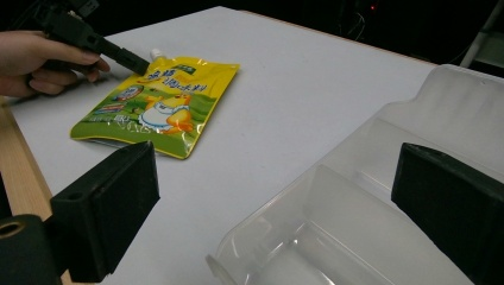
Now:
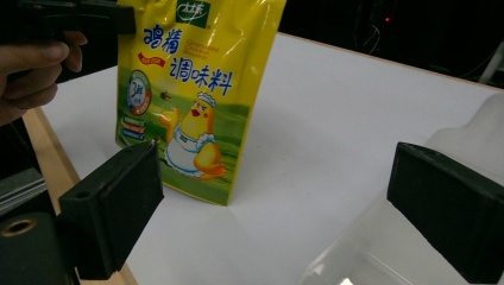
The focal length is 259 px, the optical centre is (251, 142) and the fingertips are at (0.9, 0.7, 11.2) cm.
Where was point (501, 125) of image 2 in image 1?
[444, 97]
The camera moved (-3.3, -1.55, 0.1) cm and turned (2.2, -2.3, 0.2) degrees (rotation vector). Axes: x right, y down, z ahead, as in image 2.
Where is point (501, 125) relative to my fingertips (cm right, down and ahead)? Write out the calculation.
Match in image 1: (444, 97)
Lens distortion: small
Corrected for the turn = (444, 97) rotated by (-2.2, 2.3, -0.2) degrees = (459, 105)
Disparity in x = 459 - 501 = -42 px
Pixels from centre = 459 - 251 = 208 px
Depth = (focal length * move right - pixels from centre * move ahead) / disparity = (259 * (-3.3) - 208 * 0.1) / (-42) = (-854.7 - 20.8) / (-42) = -875.5 / (-42) = 20.8 cm
Right of the camera = (x - centre x) * depth / focal length = (501 - 251) * 20.8 / 259 = 20.1 cm
Down from the camera = (y - centre y) * depth / focal length = (125 - 142) * 20.8 / 259 = -1.4 cm
From the fingertips = (right, down, depth) - fingertips = (20.1, -1.4, 20.8) - (0.9, 0.7, 11.2) = (19.2, -2.1, 9.6) cm
Would the fingertips close on that exact spot? no
